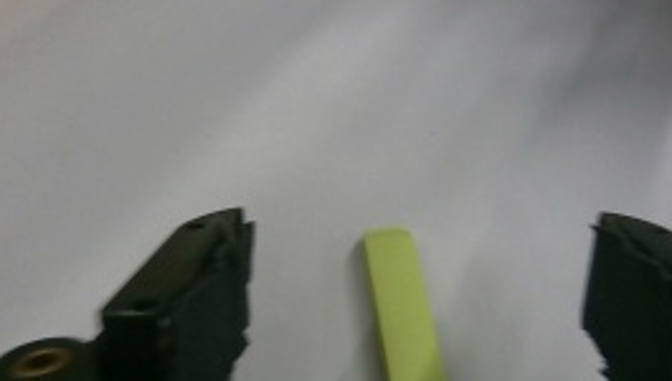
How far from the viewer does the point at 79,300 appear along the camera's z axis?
14.6cm

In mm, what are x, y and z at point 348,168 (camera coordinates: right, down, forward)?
(4, -7, 175)

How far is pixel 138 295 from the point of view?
0.071 m

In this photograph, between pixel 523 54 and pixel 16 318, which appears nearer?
pixel 16 318

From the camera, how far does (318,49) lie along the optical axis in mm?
209

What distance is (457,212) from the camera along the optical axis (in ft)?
0.543

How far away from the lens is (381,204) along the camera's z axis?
0.166m

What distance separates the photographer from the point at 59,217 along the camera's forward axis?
0.162 m

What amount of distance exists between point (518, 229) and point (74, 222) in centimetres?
12.9

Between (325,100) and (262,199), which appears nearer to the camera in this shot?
(262,199)

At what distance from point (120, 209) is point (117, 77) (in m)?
0.057

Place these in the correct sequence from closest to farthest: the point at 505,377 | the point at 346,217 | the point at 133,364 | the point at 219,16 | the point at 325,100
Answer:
the point at 133,364, the point at 505,377, the point at 346,217, the point at 325,100, the point at 219,16

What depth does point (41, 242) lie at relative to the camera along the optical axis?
157mm

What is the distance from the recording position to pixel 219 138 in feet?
0.595

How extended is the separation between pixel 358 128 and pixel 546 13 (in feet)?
0.335

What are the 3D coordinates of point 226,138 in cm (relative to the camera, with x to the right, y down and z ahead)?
(-3.5, -1.6, 18.1)

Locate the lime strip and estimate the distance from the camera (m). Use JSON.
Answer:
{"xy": [409, 349], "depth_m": 0.128}

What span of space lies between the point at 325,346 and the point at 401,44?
12.2cm
